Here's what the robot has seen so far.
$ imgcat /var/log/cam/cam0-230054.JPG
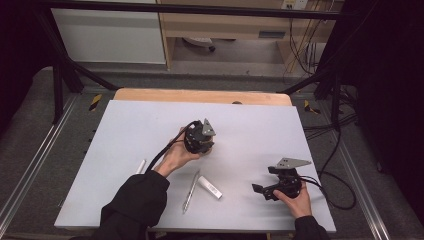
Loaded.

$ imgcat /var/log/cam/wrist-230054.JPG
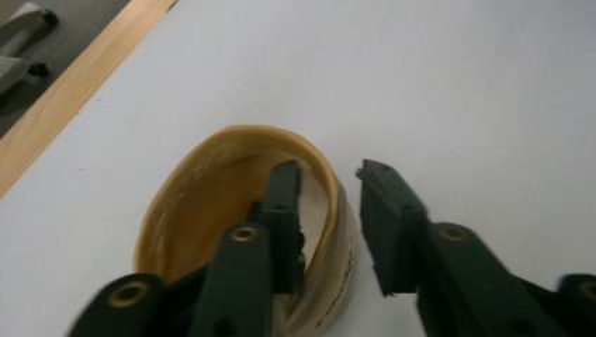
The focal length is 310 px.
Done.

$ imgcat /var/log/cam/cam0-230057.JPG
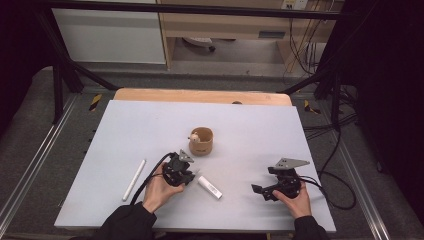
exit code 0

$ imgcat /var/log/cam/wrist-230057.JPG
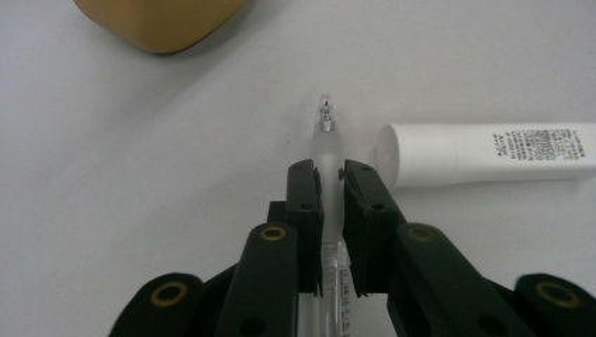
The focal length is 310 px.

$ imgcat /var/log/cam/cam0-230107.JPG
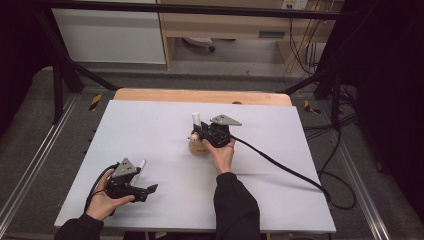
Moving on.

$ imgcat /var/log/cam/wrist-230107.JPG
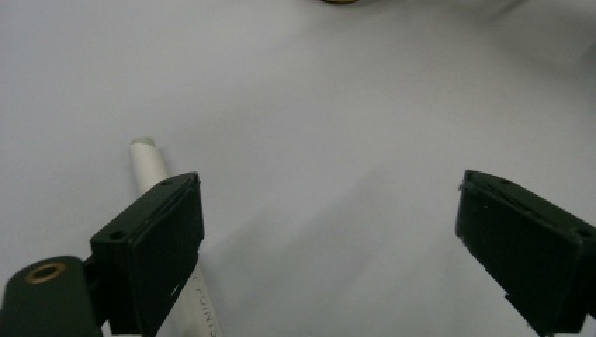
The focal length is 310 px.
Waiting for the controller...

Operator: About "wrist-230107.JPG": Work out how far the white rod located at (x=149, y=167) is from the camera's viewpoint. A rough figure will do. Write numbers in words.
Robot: One hundred twenty-seven millimetres
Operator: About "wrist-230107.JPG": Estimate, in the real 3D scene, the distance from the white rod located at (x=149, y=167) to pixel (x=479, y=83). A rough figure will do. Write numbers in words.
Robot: One hundred eighty-nine millimetres
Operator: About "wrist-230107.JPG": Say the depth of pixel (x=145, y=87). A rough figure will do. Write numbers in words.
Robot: One hundred sixty-four millimetres
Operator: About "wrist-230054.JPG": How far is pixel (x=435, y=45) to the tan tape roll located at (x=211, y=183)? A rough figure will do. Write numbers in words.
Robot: One hundred seventy-seven millimetres
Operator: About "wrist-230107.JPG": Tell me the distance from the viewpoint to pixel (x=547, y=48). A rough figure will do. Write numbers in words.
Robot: Two hundred eight millimetres
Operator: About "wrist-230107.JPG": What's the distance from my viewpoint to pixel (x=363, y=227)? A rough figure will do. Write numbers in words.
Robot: One hundred thirty-one millimetres
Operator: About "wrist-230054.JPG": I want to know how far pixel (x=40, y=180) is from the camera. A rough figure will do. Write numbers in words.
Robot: Two hundred thirty-eight millimetres
